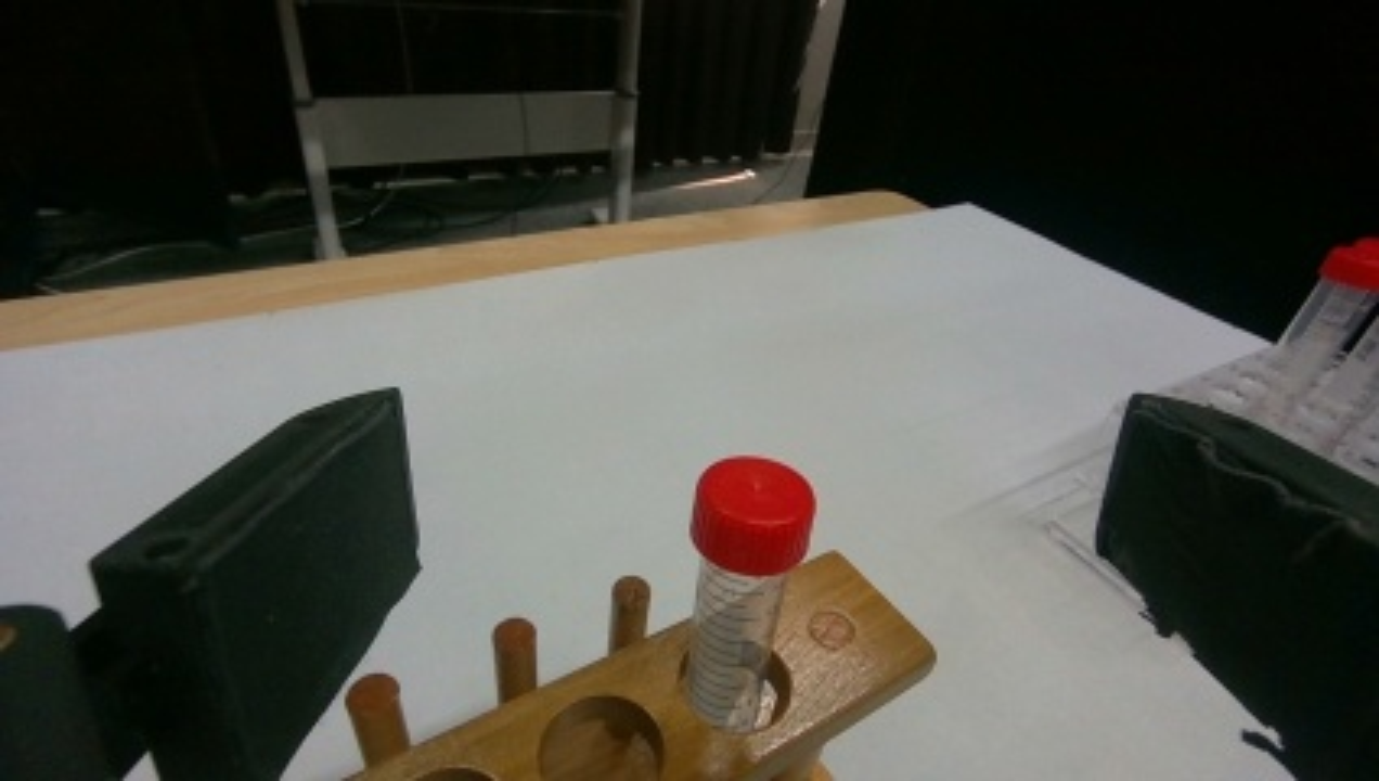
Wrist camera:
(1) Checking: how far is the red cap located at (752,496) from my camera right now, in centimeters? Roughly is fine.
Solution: 12 centimeters
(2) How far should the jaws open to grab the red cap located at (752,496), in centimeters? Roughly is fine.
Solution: 2 centimeters
